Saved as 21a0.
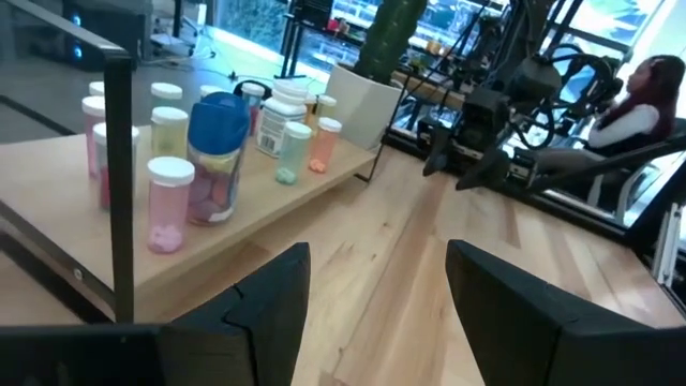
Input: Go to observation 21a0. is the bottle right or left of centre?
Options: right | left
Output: left
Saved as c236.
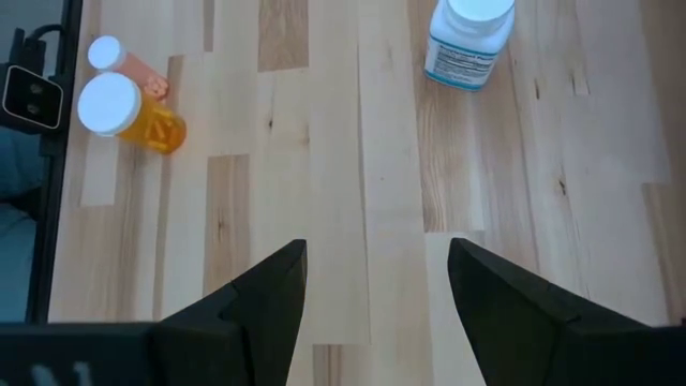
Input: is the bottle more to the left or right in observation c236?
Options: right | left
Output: right
